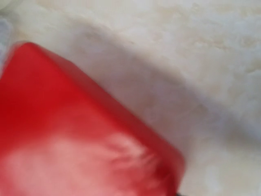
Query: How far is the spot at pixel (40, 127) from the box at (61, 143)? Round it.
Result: The direct distance between the spot at pixel (40, 127) and the box at (61, 143) works out to 1 inch.
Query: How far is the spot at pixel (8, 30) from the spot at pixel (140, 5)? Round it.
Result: The direct distance between the spot at pixel (8, 30) and the spot at pixel (140, 5) works out to 8 inches.
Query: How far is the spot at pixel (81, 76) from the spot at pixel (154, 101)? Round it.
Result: The direct distance between the spot at pixel (81, 76) and the spot at pixel (154, 101) works out to 3 inches.
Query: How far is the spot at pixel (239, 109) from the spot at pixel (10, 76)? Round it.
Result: The direct distance between the spot at pixel (239, 109) and the spot at pixel (10, 76) works out to 8 inches.
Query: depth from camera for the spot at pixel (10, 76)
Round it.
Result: Measured from the camera, the spot at pixel (10, 76) is 7 inches away.
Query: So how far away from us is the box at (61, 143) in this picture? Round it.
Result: The box at (61, 143) has a depth from the camera of 6 inches.
